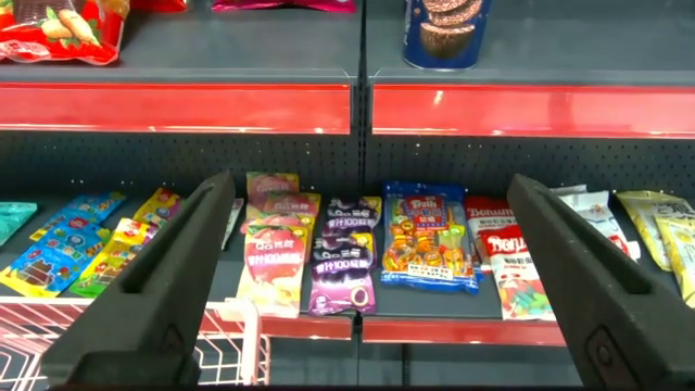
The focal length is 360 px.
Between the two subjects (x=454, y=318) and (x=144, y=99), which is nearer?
(x=144, y=99)

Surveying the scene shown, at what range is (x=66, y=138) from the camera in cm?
68.1

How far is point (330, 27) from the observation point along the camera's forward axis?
0.367 metres

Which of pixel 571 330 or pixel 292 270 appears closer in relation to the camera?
pixel 571 330

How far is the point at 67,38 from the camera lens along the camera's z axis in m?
0.306

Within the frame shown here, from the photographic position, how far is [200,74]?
286mm

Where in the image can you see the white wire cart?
[234, 331]

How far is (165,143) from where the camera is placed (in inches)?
26.92

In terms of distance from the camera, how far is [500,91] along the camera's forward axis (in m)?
0.270

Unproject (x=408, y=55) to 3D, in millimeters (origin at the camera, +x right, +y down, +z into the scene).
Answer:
(52, -124, 295)

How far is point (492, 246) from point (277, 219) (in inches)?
15.51

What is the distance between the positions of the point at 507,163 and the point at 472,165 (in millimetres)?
69

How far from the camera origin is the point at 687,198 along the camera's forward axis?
773mm

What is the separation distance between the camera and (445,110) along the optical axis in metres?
0.277

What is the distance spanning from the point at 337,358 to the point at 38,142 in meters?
0.798

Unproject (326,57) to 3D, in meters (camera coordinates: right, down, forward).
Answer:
(-0.018, -0.130, 0.311)

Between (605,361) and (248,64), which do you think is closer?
(605,361)

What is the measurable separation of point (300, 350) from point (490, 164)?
62.8 cm
